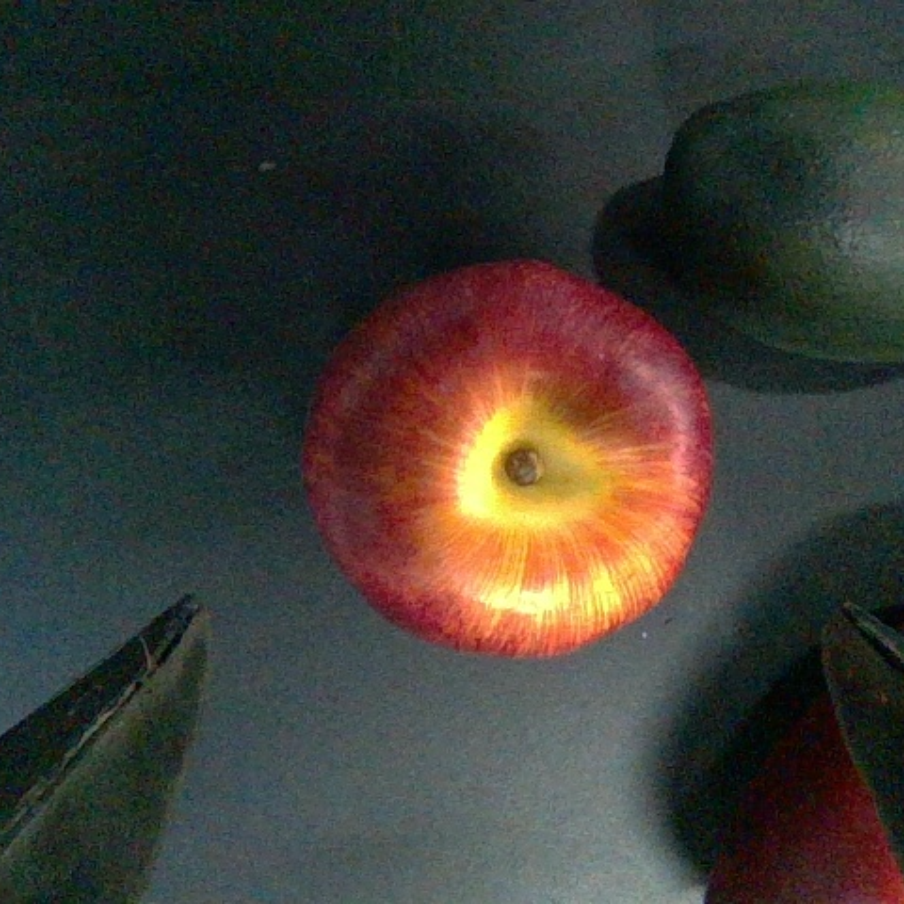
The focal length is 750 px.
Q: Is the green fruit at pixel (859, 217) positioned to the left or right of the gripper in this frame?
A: right
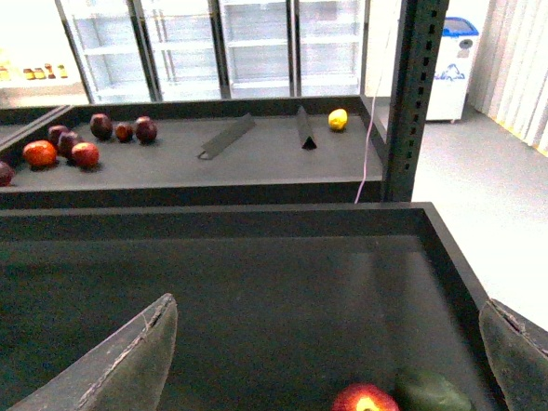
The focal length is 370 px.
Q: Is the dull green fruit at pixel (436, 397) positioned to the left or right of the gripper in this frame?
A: right
